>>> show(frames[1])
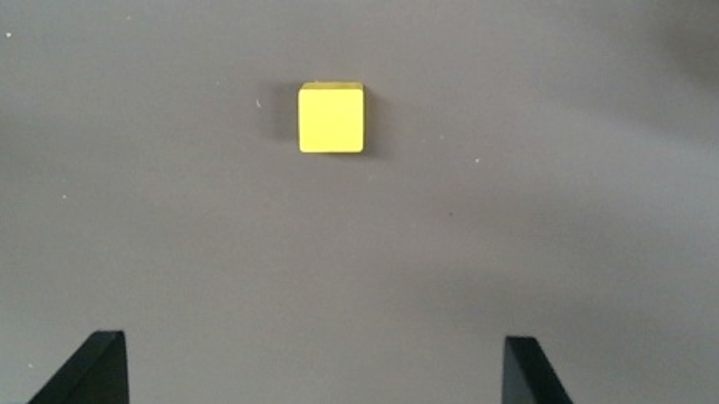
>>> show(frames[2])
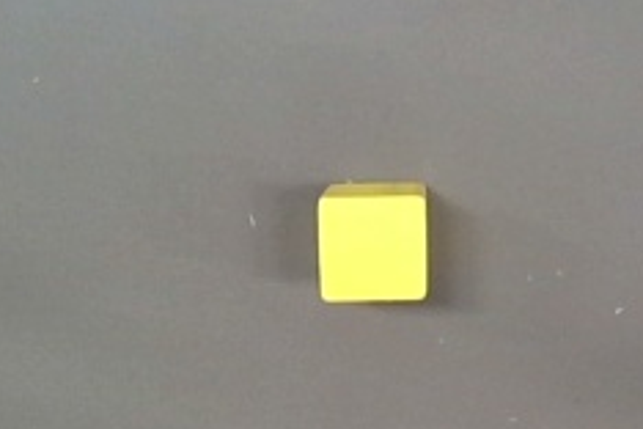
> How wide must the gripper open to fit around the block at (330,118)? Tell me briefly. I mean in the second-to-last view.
The real-world width of the block at (330,118) is close to 5.4 cm.
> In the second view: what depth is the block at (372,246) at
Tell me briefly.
From the lens, the block at (372,246) is about 49.4 cm away.
